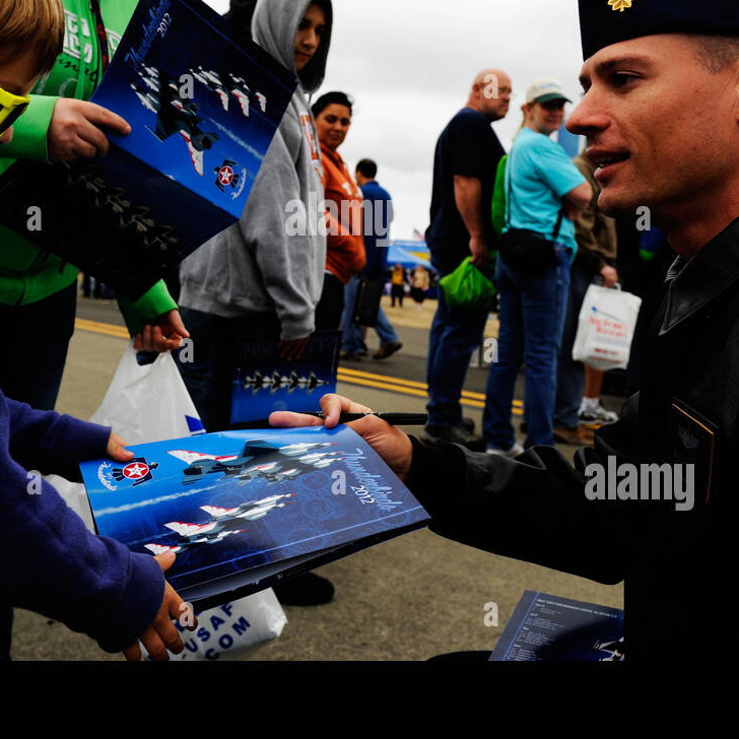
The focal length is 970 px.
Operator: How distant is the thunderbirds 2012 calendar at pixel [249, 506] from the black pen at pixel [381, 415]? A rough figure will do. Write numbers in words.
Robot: two hundred seventy-one millimetres
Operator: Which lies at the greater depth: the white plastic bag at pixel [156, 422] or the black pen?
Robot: the white plastic bag
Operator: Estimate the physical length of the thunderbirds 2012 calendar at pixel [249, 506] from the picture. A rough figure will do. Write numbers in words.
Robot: two hundred sixty-two millimetres
